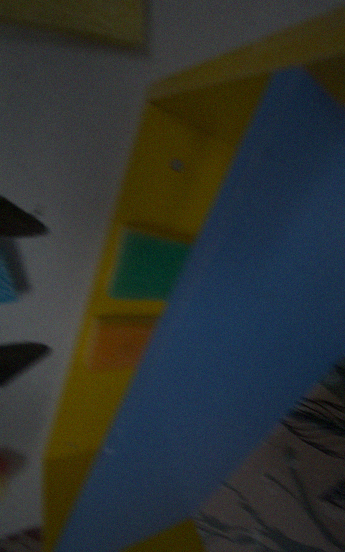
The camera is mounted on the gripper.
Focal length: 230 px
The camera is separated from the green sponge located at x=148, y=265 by 22.0cm.
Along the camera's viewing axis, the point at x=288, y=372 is 19.3cm out.
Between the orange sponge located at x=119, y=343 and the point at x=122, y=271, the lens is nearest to the point at x=122, y=271.
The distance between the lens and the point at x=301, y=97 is 7.9cm.
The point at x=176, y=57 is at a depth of 18.0cm.
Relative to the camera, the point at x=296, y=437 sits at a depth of 43.6cm.
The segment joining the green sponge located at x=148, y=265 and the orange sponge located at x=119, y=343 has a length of 9.9cm.
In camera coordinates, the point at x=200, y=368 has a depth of 13.9cm.
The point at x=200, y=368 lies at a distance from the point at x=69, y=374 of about 20.6cm.
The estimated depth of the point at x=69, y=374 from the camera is 27.9cm.
